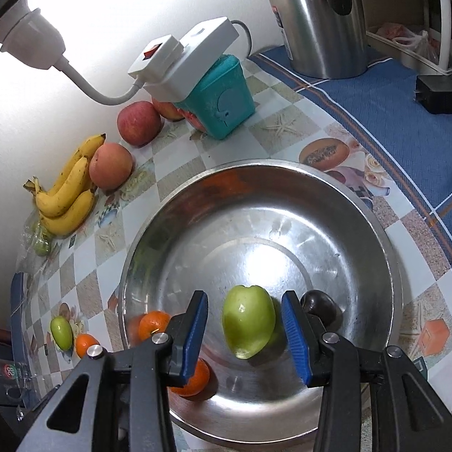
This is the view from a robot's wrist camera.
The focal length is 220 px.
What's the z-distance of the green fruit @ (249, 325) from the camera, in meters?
0.135
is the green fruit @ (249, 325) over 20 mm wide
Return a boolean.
true
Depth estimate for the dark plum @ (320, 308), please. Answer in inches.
5.4
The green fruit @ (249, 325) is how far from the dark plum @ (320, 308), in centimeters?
4.9
